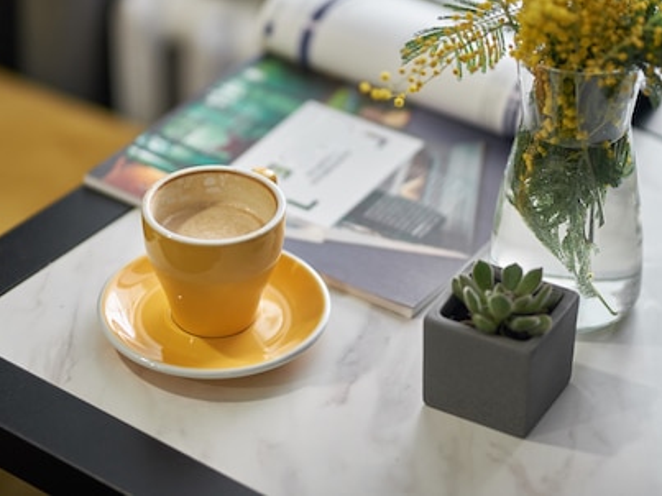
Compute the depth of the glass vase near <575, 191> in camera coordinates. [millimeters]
The glass vase near <575, 191> sits about 1119 millimeters away.
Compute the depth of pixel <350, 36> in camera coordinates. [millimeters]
About 1381 millimeters.
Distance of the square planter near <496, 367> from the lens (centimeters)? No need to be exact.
108 centimeters from the camera.
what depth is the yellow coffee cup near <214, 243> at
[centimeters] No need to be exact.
About 110 centimeters.
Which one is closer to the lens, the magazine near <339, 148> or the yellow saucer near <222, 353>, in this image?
Looks like the yellow saucer.
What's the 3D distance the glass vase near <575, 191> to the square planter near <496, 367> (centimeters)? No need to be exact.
It comes to 11 centimeters.
